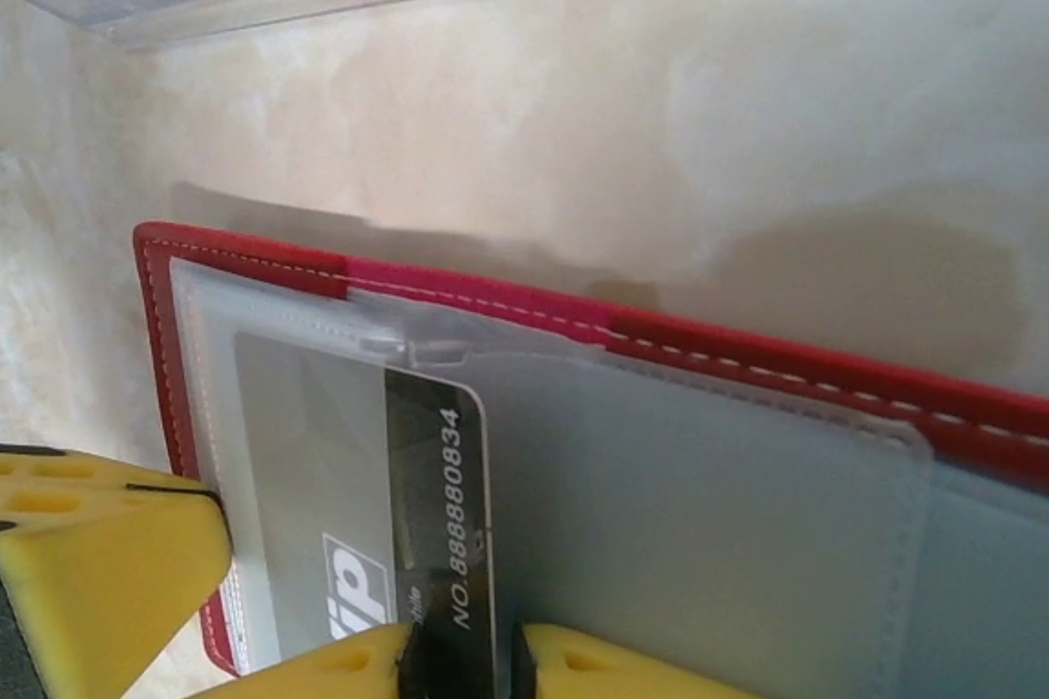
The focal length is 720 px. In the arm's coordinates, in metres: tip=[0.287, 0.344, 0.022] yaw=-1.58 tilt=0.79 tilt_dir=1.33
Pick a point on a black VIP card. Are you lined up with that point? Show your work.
Black VIP card: pixel (438, 471)
Spot straight below the gripper: (470, 658)
Gap right in the picture ≈ -0.003 m
Gap up in the picture ≈ 0.026 m
Picture right, in the arm's axes = (cos(yaw), sin(yaw)) = (cos(-1.58), sin(-1.58)) = (-0.009, -1.000)
Picture up, in the arm's axes = (-sin(yaw), cos(yaw)) = (1.000, -0.009)
Move = gap right × picture right + gap up × picture up = -0.003 × (-0.009, -1.000) + 0.026 × (1.000, -0.009) = (0.026, 0.003) m
New position = tip + move = (0.287, 0.344) + (0.026, 0.003) = (0.313, 0.347) m
Length of the move = √(0.026² + 0.003²) = 0.026 m
Lined up (within 0.02 m)? 0.026 ≥ 0.02, so no
